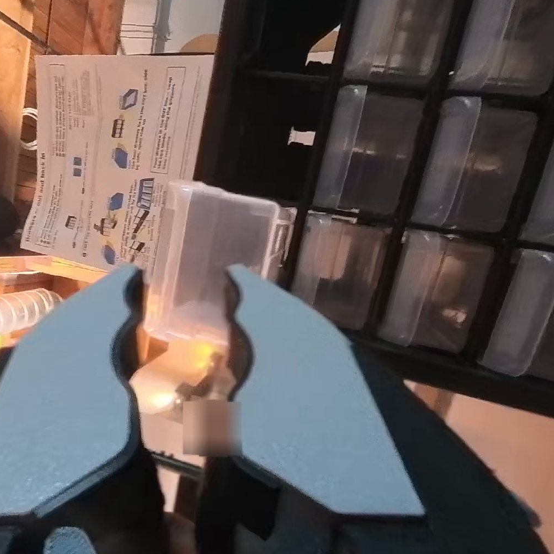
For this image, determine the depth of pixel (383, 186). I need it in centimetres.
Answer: 23.4 centimetres
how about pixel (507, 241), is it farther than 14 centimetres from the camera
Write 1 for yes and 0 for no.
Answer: 1
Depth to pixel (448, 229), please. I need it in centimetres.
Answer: 23.1 centimetres
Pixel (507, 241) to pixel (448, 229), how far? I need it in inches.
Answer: 1.0 inches
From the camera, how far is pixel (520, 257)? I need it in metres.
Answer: 0.226 metres
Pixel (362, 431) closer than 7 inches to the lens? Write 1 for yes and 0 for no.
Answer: 1
